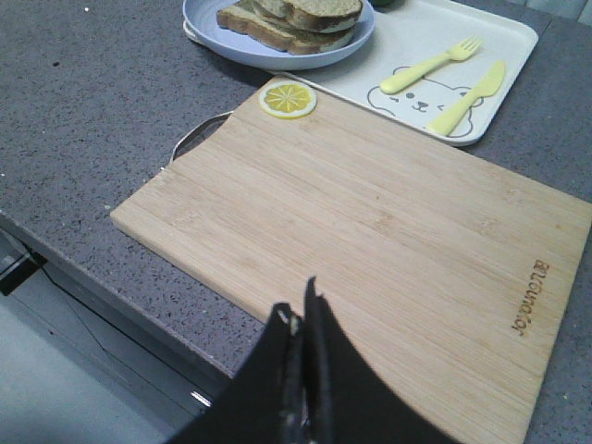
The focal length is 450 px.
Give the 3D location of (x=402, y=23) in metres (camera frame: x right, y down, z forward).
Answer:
(0.142, -0.243, 0.593)

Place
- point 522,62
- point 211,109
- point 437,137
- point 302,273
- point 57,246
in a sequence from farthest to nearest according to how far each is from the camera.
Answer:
1. point 522,62
2. point 211,109
3. point 437,137
4. point 57,246
5. point 302,273

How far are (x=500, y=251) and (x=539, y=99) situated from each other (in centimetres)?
24.4

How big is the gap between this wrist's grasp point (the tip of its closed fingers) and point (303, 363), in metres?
0.020

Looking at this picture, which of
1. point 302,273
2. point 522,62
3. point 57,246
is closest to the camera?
point 302,273

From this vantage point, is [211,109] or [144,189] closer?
[144,189]

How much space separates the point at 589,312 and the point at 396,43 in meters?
0.371

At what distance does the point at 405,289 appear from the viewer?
332 mm

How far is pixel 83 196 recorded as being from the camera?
1.303 ft

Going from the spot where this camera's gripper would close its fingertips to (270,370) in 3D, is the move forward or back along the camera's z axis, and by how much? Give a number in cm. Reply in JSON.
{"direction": "back", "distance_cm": 3.6}

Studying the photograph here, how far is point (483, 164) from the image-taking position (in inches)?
16.35

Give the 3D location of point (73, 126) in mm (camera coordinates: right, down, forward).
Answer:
(-216, -84, 452)

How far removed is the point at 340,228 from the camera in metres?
0.366

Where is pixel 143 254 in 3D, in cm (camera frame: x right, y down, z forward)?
(-11.8, 3.4, 36.1)

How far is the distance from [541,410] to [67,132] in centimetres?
45.7

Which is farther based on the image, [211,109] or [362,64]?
[362,64]

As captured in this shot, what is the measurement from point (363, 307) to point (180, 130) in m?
0.256

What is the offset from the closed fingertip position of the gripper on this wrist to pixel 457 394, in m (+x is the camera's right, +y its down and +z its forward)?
(0.100, 0.083, 0.170)

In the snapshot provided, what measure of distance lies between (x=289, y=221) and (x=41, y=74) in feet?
1.123

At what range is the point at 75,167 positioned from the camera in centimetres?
41.8

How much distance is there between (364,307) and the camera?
322mm

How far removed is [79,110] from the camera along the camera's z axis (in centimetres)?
46.7

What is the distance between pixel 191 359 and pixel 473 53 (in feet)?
1.522

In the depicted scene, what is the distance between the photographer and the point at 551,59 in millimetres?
560

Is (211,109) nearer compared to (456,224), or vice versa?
(456,224)

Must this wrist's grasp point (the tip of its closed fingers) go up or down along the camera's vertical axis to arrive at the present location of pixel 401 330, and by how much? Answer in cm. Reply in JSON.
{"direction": "down", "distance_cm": 5.0}

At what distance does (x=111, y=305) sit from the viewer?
36.2 centimetres
